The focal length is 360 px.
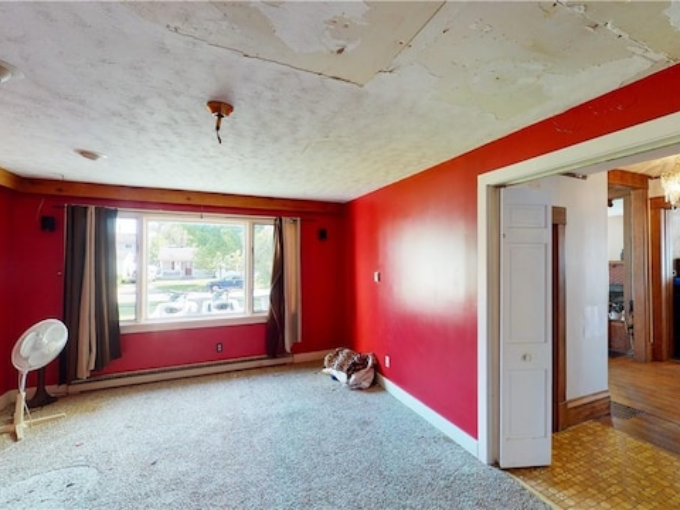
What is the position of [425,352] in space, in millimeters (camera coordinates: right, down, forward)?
(848, 941, 3424)

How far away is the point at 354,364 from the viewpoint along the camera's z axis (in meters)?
4.52

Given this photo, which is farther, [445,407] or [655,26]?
[445,407]

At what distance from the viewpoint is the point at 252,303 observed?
5343 millimetres

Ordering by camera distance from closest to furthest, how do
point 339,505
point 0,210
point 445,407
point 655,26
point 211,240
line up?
point 655,26 → point 339,505 → point 445,407 → point 0,210 → point 211,240

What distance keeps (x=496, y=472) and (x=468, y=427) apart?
0.39 meters

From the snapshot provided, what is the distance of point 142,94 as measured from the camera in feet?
6.80

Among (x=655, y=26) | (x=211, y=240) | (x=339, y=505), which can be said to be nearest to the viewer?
(x=655, y=26)

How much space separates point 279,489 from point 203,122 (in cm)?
246

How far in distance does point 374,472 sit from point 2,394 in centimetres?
402

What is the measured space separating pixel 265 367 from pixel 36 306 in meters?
2.65

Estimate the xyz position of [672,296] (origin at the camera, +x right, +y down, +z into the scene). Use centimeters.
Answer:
(507, 64, 493)

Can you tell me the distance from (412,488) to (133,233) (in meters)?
4.31

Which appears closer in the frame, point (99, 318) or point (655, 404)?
point (655, 404)

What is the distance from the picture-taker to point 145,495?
2492mm

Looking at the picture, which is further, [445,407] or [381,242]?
[381,242]

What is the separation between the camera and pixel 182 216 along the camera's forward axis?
498 cm

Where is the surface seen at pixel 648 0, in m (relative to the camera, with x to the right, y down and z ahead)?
(1.03, -0.85, 1.09)

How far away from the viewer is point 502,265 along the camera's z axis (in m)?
2.51

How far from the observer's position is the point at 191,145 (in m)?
2.94

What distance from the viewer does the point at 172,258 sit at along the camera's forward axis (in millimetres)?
5016

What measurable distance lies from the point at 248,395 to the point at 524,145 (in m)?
3.72

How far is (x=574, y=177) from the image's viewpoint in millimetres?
3102
